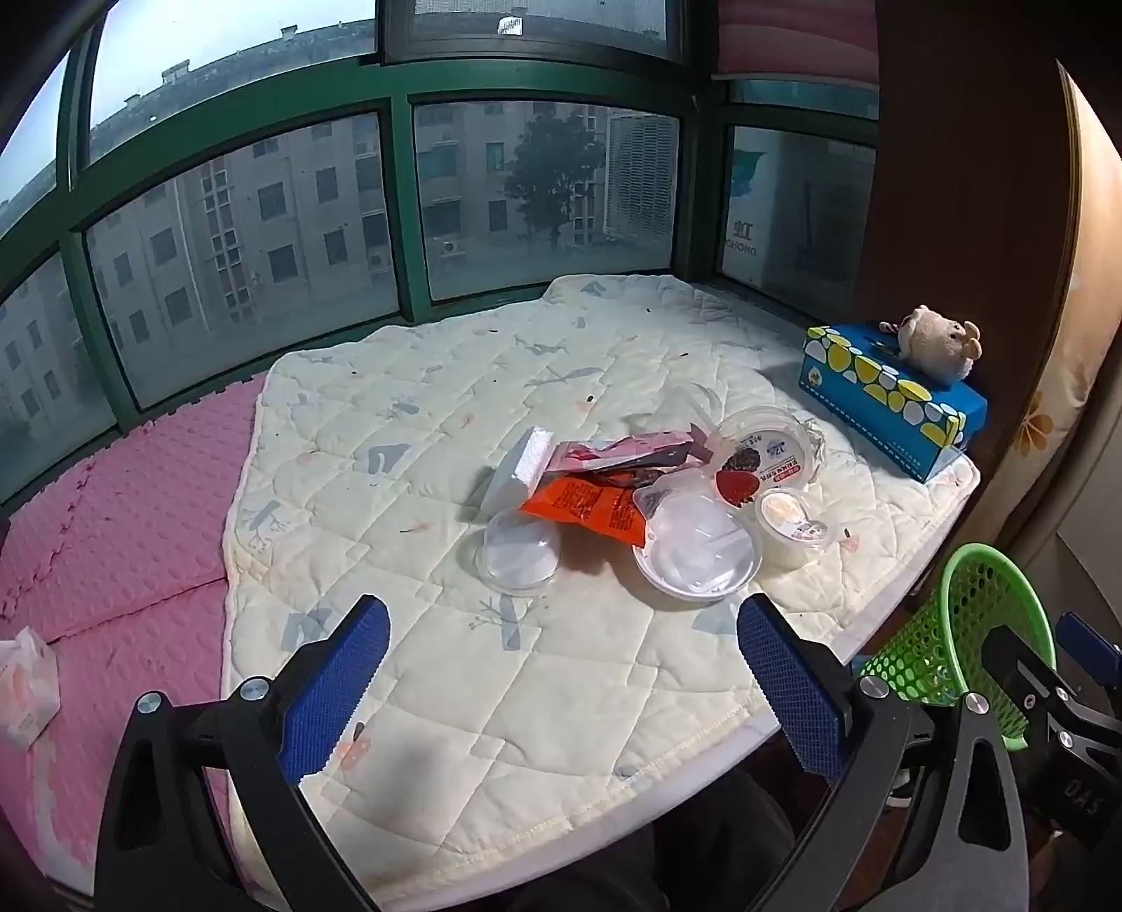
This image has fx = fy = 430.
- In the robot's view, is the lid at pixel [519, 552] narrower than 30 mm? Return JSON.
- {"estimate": false}
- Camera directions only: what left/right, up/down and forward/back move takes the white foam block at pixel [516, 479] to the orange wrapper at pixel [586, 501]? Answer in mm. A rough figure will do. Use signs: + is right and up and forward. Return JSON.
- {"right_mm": 50, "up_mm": -16, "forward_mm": 11}
